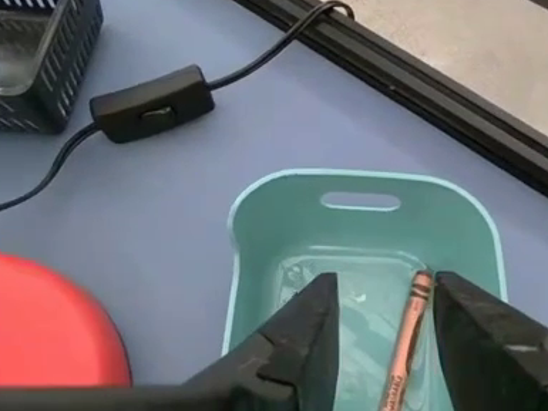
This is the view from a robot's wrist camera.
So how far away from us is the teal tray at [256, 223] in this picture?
197 millimetres or so.

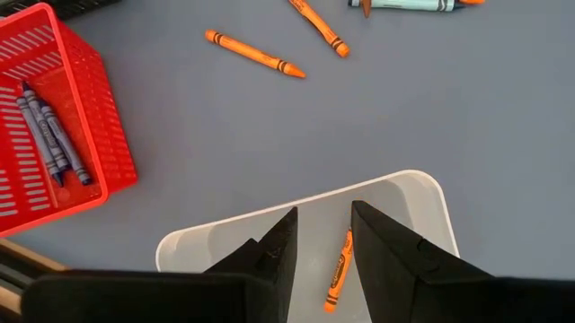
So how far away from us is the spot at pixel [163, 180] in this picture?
262 millimetres or so.

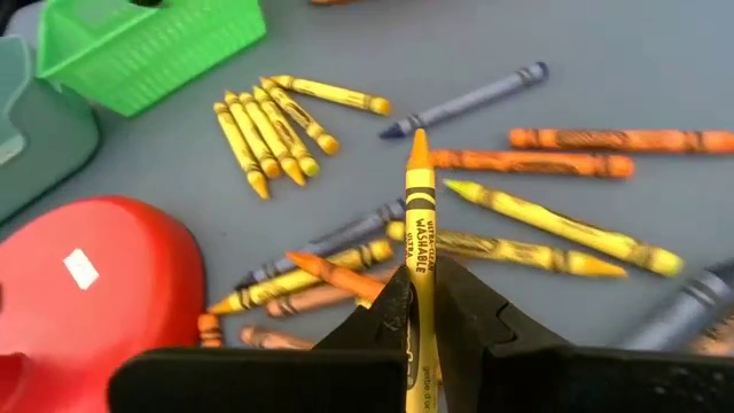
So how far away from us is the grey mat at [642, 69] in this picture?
178 millimetres or so.

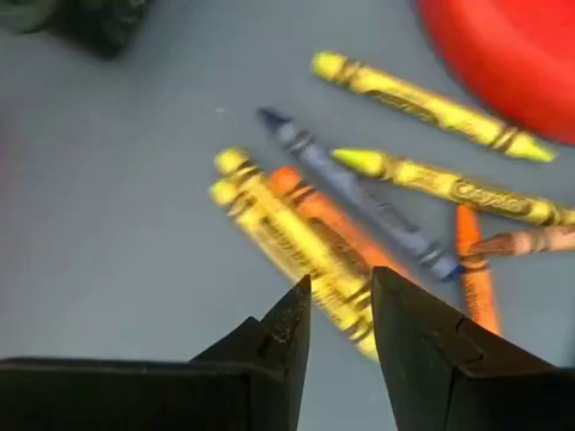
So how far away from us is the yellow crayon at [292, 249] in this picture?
137 millimetres or so.

